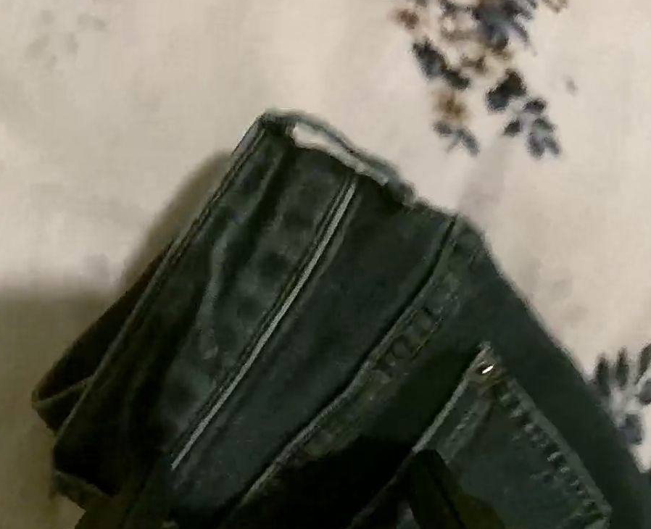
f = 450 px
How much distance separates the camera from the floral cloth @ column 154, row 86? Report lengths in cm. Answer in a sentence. In camera coordinates, the floral cloth @ column 154, row 86 has a depth of 15.7 centimetres.
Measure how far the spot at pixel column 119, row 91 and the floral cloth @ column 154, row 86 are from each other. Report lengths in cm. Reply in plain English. Straight-line distance, the spot at pixel column 119, row 91 to the floral cloth @ column 154, row 86: 1.5 centimetres.
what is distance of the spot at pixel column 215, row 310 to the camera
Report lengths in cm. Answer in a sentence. Along the camera's viewing axis, the spot at pixel column 215, row 310 is 10.9 centimetres out.
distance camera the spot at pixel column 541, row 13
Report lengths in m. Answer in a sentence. The spot at pixel column 541, row 13 is at a depth of 0.202 metres.
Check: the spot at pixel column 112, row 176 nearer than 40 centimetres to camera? Yes
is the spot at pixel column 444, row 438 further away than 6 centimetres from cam Yes
